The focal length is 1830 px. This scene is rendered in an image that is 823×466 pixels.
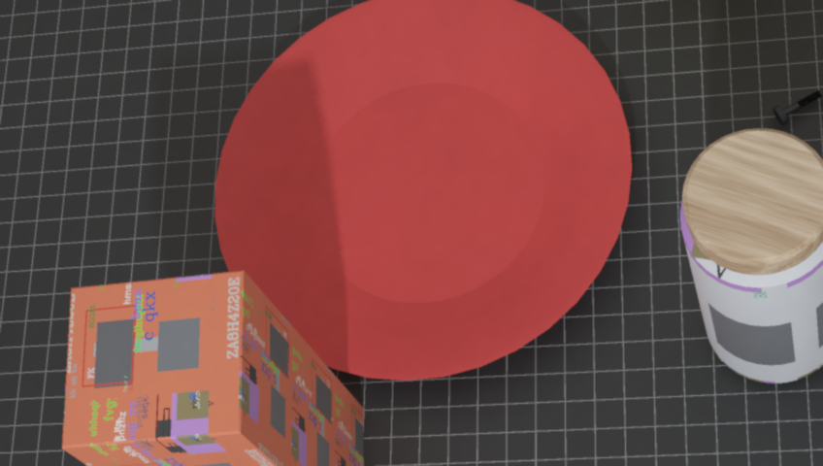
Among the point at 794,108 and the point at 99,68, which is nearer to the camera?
the point at 794,108

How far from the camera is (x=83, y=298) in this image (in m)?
0.720

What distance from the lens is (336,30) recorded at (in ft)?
3.075

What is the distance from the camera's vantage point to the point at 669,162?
0.890 m

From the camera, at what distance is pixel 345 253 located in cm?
90.6

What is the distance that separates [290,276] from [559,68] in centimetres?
16.8

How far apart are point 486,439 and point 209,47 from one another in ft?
0.882

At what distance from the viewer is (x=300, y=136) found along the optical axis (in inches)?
36.66

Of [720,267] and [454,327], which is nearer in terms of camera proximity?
[720,267]

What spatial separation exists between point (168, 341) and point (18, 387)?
0.808 feet

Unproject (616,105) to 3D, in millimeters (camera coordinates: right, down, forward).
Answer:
(99, -62, 884)

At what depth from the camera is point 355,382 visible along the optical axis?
88.4 centimetres

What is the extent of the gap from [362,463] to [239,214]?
0.466 feet

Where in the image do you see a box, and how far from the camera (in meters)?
(199, 380), 0.695 meters

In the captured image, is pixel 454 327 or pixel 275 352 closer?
pixel 275 352

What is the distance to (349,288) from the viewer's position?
898mm

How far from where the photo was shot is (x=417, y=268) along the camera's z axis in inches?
35.23

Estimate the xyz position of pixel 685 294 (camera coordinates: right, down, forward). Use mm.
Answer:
(129, 29, 863)

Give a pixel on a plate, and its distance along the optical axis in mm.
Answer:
[425,183], 911 mm
